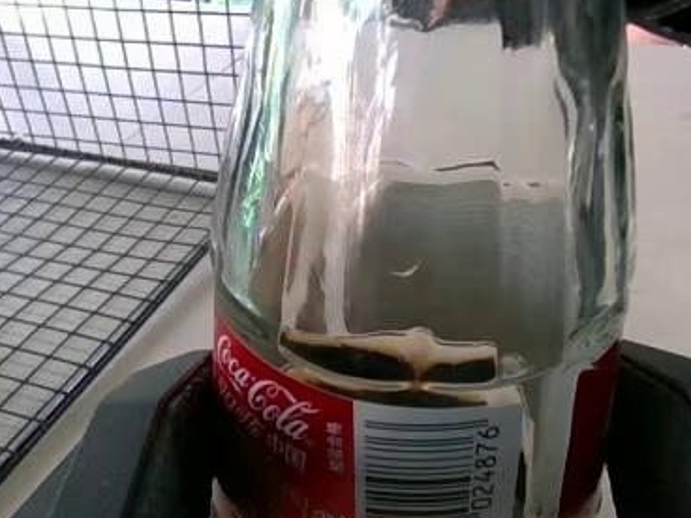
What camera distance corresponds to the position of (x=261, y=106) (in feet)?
0.26

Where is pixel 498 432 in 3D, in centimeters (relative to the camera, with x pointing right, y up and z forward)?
(1.5, -1.7, 7.0)

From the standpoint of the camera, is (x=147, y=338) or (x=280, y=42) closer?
(x=280, y=42)

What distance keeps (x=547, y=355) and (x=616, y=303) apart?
0.01 meters

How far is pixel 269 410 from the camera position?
0.07m

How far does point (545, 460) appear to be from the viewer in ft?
0.24

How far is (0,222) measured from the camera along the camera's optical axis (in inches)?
12.06

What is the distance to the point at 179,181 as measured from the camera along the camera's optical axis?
1.104 ft

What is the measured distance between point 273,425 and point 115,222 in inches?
9.78

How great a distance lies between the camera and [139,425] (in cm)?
7.6

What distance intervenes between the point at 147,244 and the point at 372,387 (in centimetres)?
23.6

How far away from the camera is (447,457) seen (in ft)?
0.23

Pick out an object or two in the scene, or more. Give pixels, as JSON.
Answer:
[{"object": "red label band", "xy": [303, 487]}]

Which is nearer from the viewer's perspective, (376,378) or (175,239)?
(376,378)

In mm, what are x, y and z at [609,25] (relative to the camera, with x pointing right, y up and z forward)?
(25, 22, 73)

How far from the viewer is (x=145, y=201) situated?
321 millimetres
